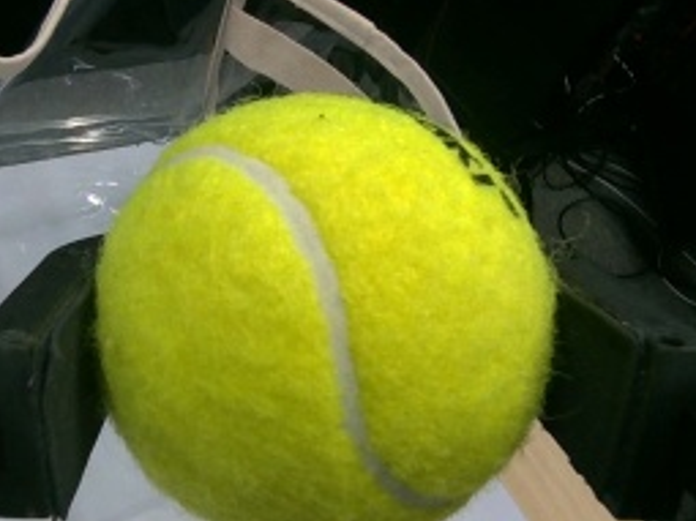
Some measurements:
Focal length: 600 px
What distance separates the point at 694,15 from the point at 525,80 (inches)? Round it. 20 inches
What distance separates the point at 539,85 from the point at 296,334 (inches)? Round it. 63 inches
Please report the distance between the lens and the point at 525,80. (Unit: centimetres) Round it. 151 centimetres
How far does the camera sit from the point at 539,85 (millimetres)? 1519 millimetres
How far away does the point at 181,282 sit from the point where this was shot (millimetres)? 67 millimetres
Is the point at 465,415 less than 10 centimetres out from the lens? yep
